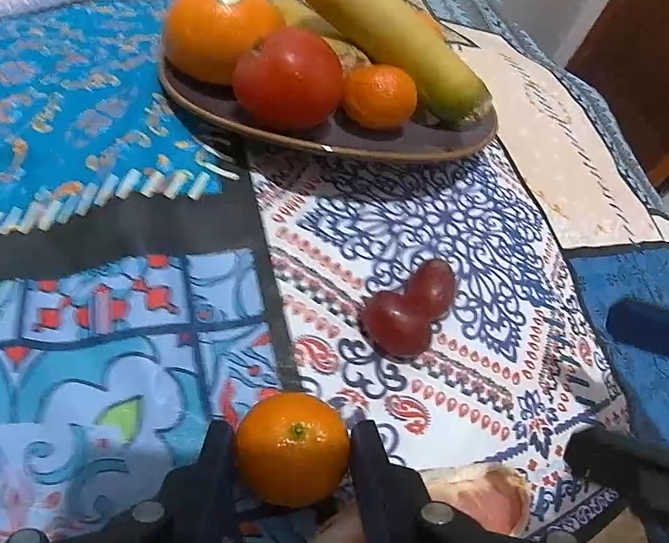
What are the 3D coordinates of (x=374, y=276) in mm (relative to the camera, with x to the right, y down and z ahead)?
(16, 2, 169)

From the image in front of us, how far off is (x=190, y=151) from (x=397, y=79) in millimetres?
102

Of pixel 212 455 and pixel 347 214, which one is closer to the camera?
pixel 212 455

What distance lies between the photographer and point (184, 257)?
150 mm

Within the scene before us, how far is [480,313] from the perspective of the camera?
0.17 m

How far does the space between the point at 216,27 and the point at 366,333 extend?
154 mm

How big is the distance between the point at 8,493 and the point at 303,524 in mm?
92

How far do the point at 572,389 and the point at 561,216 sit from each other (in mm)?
118

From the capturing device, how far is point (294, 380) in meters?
0.14

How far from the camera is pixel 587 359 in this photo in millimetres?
181

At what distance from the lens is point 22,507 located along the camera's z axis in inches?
3.24

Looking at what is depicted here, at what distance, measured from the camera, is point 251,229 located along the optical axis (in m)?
0.17

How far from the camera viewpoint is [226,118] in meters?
0.18

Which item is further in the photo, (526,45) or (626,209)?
(526,45)

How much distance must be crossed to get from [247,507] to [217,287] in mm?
77

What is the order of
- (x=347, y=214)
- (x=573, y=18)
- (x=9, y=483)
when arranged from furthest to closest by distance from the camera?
1. (x=573, y=18)
2. (x=347, y=214)
3. (x=9, y=483)

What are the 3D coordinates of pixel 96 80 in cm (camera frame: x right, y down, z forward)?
(-12.5, -10.9, 18.6)

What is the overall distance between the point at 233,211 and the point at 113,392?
85mm

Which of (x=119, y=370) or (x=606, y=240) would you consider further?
(x=606, y=240)

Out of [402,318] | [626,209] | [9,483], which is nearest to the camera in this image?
[9,483]

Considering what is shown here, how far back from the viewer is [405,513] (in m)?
0.07

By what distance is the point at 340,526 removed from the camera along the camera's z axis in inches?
3.90

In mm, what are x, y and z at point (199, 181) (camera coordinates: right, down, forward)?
(-56, -40, 170)
